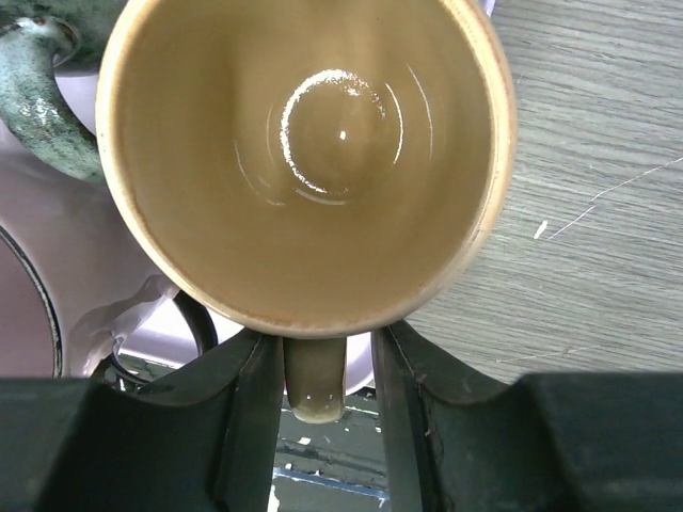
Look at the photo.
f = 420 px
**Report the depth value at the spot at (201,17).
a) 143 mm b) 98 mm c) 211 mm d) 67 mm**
b

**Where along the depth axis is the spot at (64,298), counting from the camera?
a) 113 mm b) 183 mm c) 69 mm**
a

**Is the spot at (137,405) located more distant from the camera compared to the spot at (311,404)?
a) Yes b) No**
b

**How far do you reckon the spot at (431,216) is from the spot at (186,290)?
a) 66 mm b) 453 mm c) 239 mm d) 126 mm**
a

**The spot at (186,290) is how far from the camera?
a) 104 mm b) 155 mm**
a

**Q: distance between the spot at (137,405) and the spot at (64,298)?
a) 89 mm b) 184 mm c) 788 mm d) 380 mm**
a

